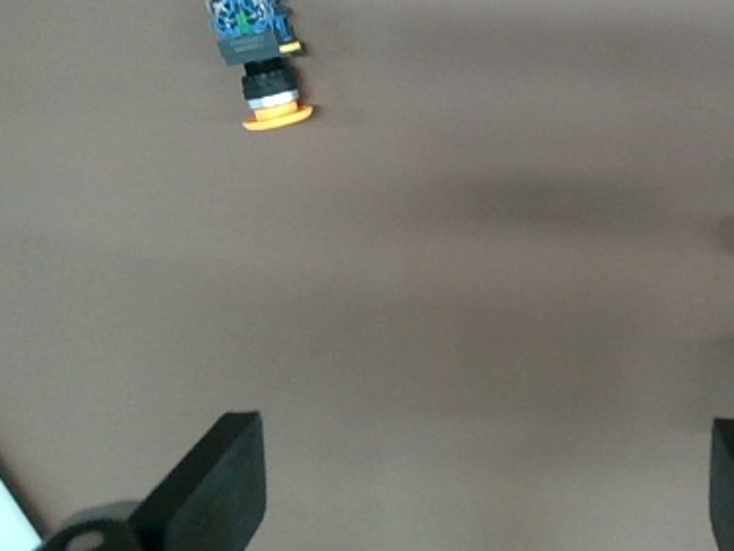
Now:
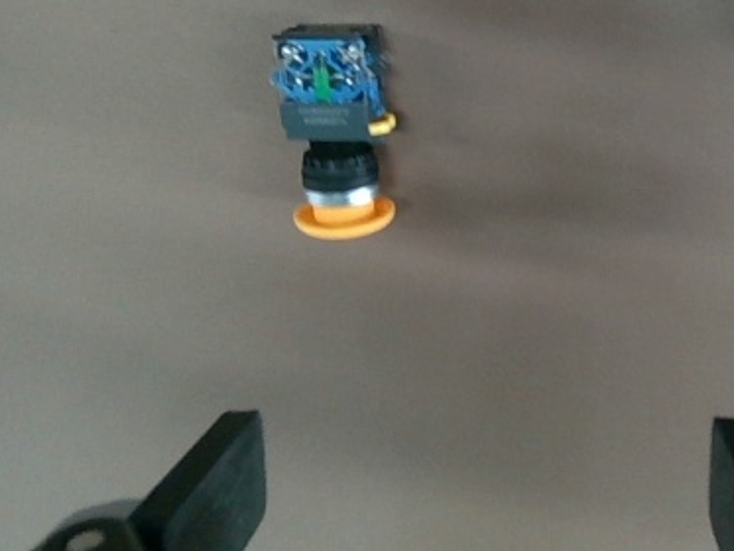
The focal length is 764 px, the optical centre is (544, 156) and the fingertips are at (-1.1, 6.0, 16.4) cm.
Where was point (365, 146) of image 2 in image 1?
[281, 63]
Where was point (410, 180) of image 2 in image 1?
[321, 90]
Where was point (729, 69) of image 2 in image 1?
out of view
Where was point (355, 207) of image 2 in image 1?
[283, 105]
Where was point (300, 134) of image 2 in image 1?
[235, 60]
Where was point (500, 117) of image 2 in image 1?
[373, 32]
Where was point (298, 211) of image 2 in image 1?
[244, 116]
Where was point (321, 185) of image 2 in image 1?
[256, 93]
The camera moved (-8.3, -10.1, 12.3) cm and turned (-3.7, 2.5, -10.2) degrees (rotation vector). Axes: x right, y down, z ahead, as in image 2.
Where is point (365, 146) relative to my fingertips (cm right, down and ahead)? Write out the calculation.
Same point in image 1: (281, 63)
Lens distortion: small
With the camera's turn undone = (281, 63) rotated by (3.7, -2.5, 10.2) degrees = (266, -39)
Parallax in y = -39 - 146 = -185 px
Pixels from centre = -39 - 156 = -195 px
Depth = (focal length × move down - pixels from centre × move ahead) / parallax = (764 × (-10.1) - (-195) × 12.3) / (-185) = (-7716.4 - (-2398.5)) / (-185) = -5317.9 / (-185) = 28.7 cm
Right of the camera = (x - centre x) × depth / focal length = (365 - 544) × 28.7 / 764 = -6.7 cm
Down from the camera = (y - centre y) × depth / focal length = (146 - 156) × 28.7 / 764 = -0.4 cm
From the fingertips = (right, down, depth) - fingertips = (-6.7, -0.4, 28.7) - (-1.1, 6.0, 16.4) = (-5.6, -6.4, 12.3) cm
Is that point where the fingertips would close? no
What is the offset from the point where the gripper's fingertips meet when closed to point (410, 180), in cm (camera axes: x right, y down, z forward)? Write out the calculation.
Same point in image 1: (321, 90)
Lens distortion: small
With the camera's turn undone = (321, 90) rotated by (3.7, -2.5, 10.2) degrees = (302, -4)
Parallax in y = -4 - 180 = -184 px
Pixels from centre = -4 - 156 = -160 px
Depth = (focal length × move down - pixels from centre × move ahead) / parallax = (764 × (-10.1) - (-160) × 12.3) / (-184) = (-7716.4 - (-1968)) / (-184) = -5748.4 / (-184) = 31.2 cm
Right of the camera = (x - centre x) × depth / focal length = (410 - 544) × 31.2 / 764 = -5.5 cm
Down from the camera = (y - centre y) × depth / focal length = (180 - 156) × 31.2 / 764 = 1.0 cm
From the fingertips = (right, down, depth) - fingertips = (-5.5, 1.0, 31.2) - (-1.1, 6.0, 16.4) = (-4.4, -5.0, 14.8) cm
Is that point where the fingertips would close? no
